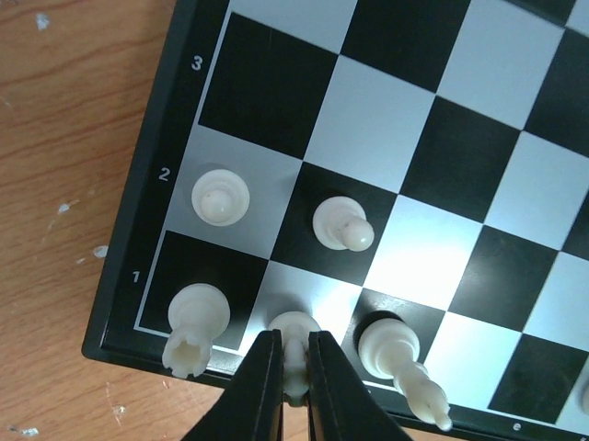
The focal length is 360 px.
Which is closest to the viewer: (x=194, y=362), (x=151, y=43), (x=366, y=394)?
(x=366, y=394)

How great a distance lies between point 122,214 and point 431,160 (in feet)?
0.306

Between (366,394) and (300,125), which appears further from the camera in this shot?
(300,125)

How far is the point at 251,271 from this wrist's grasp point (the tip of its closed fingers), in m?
0.028

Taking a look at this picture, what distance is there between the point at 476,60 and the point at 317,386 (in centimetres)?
10.2

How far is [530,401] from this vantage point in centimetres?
13.3

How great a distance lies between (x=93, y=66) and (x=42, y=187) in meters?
0.041

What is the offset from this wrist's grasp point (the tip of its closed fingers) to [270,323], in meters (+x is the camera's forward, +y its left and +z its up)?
(0.016, 0.008, 0.003)

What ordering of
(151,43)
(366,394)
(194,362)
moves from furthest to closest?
(151,43) → (194,362) → (366,394)

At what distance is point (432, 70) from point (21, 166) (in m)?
0.129

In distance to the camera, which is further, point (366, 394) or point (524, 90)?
point (524, 90)

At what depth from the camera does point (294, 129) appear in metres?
0.104

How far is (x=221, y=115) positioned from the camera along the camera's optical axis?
0.100 meters

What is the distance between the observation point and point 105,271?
10.6cm

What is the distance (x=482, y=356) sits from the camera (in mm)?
126

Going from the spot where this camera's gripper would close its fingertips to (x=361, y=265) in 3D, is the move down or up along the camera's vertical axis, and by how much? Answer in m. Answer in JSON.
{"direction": "up", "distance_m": 0.021}

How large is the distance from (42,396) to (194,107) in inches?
4.51

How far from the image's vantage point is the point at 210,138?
0.332 feet

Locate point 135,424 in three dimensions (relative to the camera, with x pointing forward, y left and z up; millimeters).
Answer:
(132, 58, -75)

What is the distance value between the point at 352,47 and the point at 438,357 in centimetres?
10.5

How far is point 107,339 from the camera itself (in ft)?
0.356

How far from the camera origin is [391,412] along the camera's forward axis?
12.7cm

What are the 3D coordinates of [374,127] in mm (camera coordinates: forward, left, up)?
(106, -24, 28)

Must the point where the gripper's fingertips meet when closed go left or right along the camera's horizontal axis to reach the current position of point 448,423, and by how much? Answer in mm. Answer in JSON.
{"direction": "right", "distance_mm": 36}

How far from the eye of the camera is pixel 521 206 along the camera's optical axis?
0.385 feet

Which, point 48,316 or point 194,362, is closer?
point 194,362

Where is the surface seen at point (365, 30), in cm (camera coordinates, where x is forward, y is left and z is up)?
(10.1, -2.1, 5.4)
